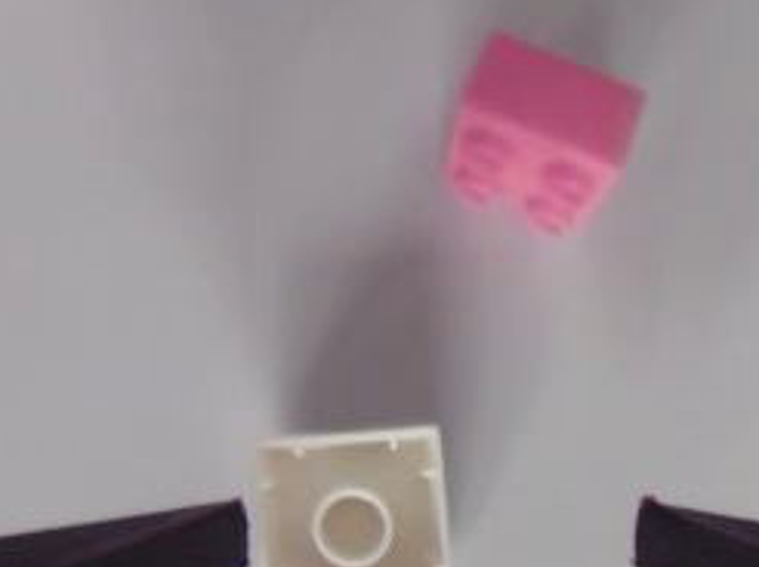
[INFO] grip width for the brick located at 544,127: 3.1 centimeters
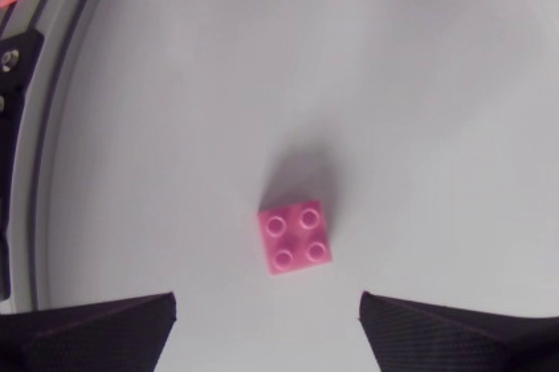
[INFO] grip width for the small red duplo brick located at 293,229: 3.0 centimeters
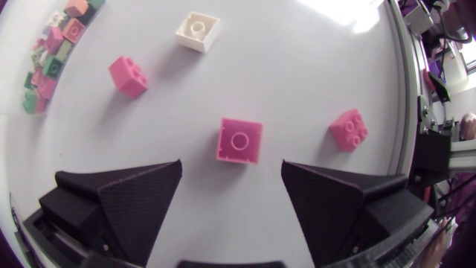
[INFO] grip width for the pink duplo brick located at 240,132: 3.2 centimeters
